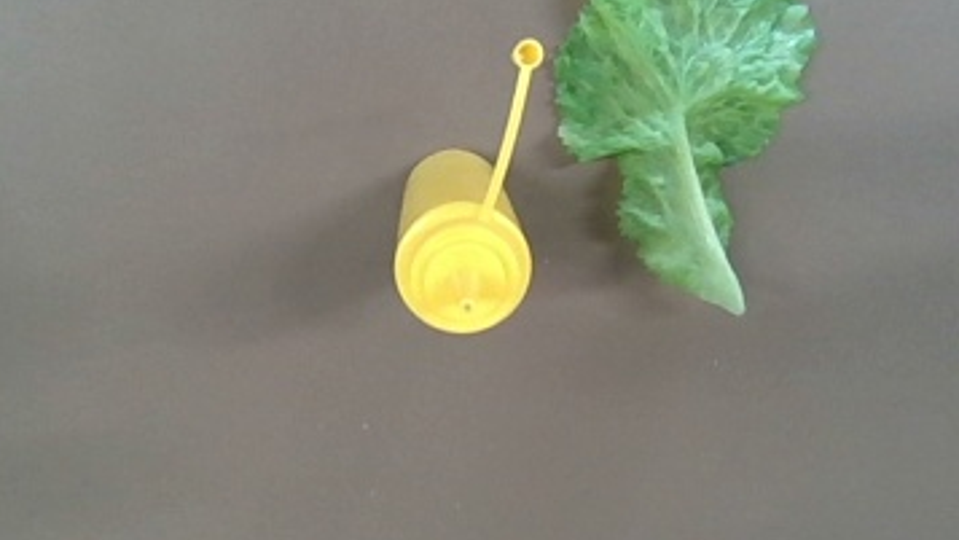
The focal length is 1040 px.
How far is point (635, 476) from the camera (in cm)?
52.8
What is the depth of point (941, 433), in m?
0.521
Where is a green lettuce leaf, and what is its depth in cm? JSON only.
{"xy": [680, 65], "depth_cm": 46.5}
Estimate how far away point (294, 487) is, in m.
0.532
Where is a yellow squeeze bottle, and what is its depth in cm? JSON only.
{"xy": [466, 267], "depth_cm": 35.0}
